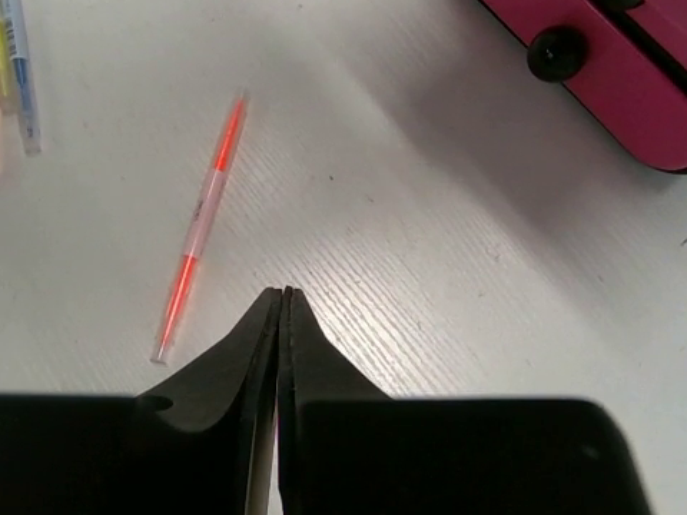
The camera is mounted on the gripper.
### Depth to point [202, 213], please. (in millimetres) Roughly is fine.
283

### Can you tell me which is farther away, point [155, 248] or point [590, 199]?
point [590, 199]

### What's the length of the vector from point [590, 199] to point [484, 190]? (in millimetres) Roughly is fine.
62

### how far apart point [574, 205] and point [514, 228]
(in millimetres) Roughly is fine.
40

